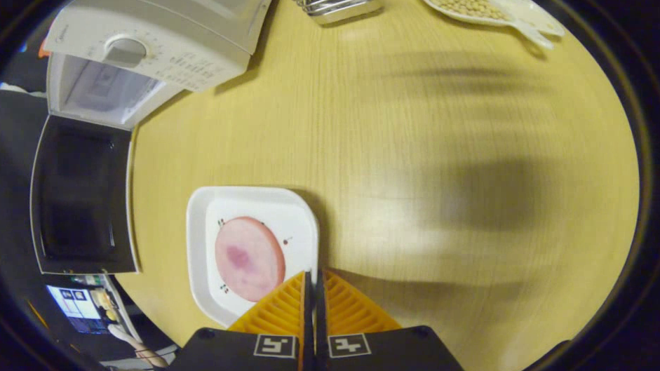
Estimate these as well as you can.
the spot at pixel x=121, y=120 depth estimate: 12.0 inches
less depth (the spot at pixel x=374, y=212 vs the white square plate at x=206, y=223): The spot at pixel x=374, y=212
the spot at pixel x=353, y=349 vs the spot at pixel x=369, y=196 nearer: The spot at pixel x=353, y=349
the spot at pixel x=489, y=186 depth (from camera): 4.2 inches
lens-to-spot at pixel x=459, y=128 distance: 4.6 inches
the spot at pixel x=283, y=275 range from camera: 5.9 inches
